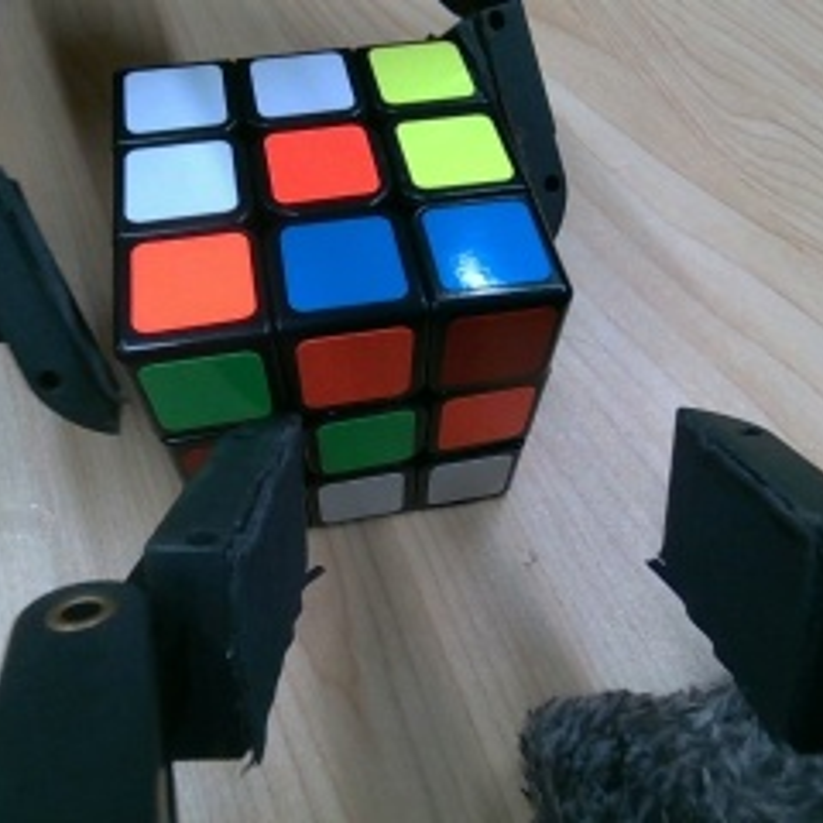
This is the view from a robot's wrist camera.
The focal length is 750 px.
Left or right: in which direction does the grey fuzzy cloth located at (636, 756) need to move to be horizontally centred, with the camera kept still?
left

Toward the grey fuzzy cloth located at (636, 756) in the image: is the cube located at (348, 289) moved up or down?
down

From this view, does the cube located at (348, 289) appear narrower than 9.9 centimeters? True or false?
true

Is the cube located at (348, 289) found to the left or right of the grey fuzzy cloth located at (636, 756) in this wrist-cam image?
left

